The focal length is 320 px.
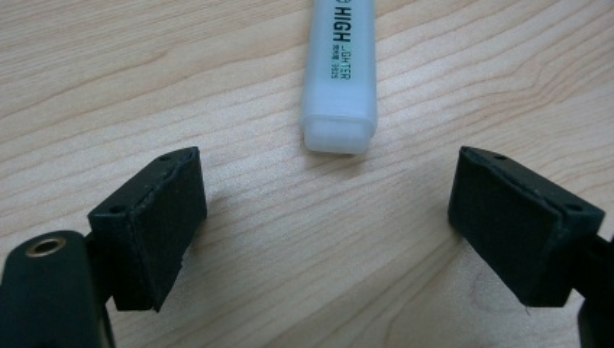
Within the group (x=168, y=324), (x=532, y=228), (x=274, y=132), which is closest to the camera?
(x=532, y=228)

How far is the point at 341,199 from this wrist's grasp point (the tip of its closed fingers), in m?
0.015

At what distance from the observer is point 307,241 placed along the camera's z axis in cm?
9.9

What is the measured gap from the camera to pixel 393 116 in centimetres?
11.9

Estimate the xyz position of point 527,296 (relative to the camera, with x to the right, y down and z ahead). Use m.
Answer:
(0.048, 0.027, 0.068)

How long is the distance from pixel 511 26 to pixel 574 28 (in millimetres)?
28

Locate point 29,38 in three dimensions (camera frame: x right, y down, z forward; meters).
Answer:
(-0.117, -0.057, 0.131)

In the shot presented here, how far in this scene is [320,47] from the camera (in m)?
0.113

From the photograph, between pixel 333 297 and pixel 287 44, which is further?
pixel 287 44

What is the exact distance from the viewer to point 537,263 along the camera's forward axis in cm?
6.5

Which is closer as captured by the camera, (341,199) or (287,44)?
(341,199)

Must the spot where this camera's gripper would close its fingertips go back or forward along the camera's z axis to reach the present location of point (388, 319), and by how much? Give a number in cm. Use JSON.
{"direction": "back", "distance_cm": 1.7}

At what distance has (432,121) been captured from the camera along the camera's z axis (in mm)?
118

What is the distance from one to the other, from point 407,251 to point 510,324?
34mm

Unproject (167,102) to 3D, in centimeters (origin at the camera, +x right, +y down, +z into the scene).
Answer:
(-5.3, -2.7, 12.0)

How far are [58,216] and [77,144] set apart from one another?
2.7cm

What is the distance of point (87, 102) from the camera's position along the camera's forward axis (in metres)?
0.119

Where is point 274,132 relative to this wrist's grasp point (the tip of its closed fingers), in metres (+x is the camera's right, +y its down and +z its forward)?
(-0.017, -0.010, 0.007)

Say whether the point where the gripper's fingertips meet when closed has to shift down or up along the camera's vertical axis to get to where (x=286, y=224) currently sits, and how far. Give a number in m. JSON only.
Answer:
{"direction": "down", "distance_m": 0.021}

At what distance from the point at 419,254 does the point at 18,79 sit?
163 mm

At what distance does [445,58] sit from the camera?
0.428 feet

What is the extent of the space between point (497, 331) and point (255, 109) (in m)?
0.106

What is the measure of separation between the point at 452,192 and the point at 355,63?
0.178 ft

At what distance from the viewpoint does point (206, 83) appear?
0.123 m

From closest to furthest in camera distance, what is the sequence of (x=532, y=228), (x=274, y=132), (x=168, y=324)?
(x=532, y=228)
(x=168, y=324)
(x=274, y=132)

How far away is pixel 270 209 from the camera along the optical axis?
10.3cm
